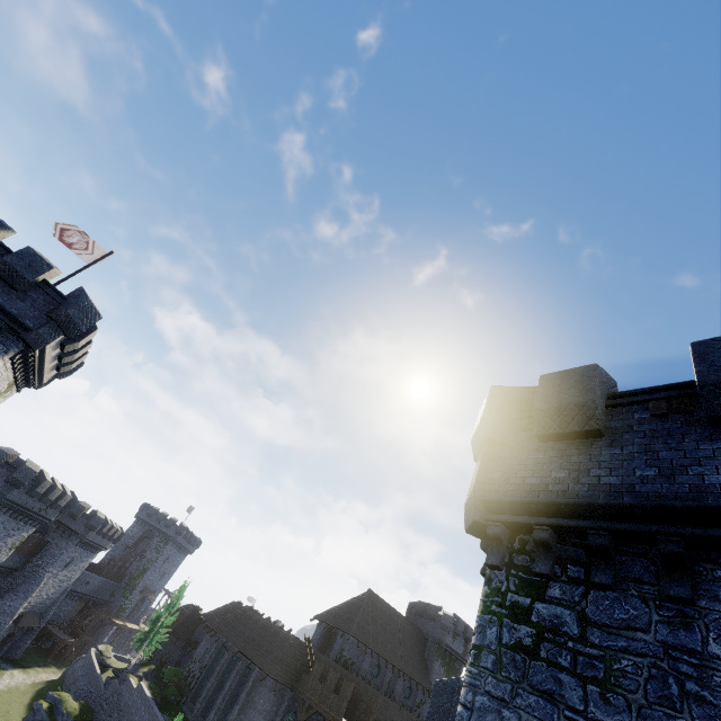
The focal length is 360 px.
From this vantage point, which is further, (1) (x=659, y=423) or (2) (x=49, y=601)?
(2) (x=49, y=601)

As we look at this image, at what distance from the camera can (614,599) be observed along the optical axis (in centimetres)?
588

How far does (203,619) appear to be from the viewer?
1908 inches

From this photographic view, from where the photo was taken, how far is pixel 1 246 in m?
16.7

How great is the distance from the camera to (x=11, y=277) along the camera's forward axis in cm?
1634

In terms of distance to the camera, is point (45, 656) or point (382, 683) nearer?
point (382, 683)

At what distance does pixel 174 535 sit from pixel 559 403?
275 feet

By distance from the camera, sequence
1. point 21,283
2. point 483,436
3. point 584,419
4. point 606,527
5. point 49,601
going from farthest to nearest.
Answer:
1. point 49,601
2. point 21,283
3. point 483,436
4. point 584,419
5. point 606,527

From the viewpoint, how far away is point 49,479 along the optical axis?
116ft

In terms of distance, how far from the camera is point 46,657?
51.0 m

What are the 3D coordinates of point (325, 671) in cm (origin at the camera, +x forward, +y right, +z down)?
(3431, -338, 2965)

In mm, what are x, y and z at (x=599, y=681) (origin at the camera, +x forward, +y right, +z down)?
(5312, 3528, 4723)

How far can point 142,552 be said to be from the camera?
70625mm

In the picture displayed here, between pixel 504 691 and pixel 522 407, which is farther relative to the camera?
pixel 522 407

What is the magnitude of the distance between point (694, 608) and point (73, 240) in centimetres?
2842

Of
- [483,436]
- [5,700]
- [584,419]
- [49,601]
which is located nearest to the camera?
[584,419]

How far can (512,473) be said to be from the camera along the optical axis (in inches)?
329

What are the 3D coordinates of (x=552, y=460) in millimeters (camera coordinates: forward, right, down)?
(7934, 4227, 2194)

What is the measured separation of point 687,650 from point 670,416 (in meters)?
3.83

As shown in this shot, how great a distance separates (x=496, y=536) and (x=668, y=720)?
3.35 meters

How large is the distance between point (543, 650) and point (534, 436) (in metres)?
4.21

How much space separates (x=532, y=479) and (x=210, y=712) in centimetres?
4079

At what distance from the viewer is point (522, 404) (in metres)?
9.91
